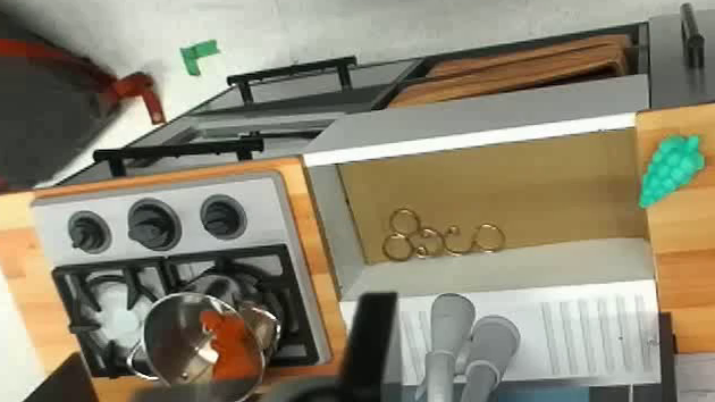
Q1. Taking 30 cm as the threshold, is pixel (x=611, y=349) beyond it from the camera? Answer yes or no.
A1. Yes

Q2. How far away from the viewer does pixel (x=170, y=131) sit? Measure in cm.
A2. 121.3 cm or so.

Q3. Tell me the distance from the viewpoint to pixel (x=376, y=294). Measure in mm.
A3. Its depth is about 154 mm.

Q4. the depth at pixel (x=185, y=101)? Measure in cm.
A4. It's 155.2 cm away.

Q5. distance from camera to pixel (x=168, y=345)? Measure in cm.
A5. Close to 90.1 cm.

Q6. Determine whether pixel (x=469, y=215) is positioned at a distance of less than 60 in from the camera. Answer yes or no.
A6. Yes

